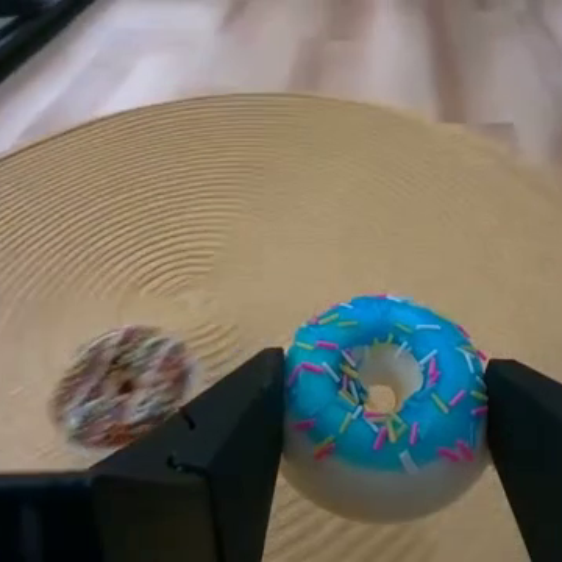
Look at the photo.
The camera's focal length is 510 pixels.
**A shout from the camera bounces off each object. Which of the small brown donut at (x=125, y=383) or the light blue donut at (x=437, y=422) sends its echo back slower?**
The small brown donut

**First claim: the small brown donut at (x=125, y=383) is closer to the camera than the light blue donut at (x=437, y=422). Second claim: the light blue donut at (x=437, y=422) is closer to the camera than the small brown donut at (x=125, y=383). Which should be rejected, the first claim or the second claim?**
The first claim

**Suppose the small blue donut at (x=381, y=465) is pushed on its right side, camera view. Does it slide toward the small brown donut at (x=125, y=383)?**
Yes

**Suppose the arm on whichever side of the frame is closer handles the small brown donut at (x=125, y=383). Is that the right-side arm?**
No

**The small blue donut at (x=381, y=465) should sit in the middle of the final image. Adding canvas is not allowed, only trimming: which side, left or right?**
Left

